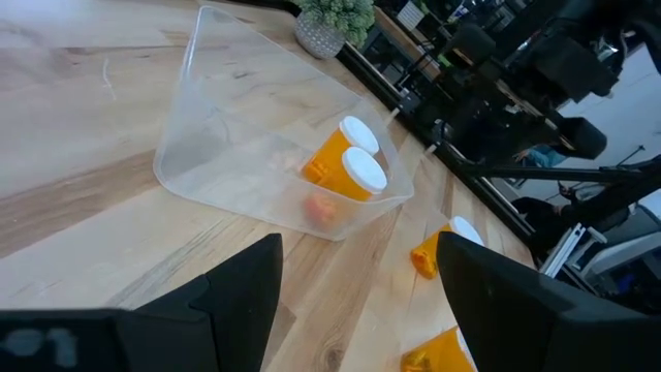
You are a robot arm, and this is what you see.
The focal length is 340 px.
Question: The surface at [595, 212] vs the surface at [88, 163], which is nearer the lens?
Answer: Going with the surface at [88, 163].

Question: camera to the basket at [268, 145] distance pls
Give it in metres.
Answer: Close to 0.334 m.

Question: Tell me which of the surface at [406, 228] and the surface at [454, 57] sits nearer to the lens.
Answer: I'd say the surface at [454, 57].

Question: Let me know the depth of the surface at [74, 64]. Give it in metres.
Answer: Estimated at 0.243 m.

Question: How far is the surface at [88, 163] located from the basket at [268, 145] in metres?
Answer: I get 0.159 m.

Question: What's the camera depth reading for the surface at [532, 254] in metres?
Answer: Close to 0.718 m.

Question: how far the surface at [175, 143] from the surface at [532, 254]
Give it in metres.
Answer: Best guess: 0.757 m.

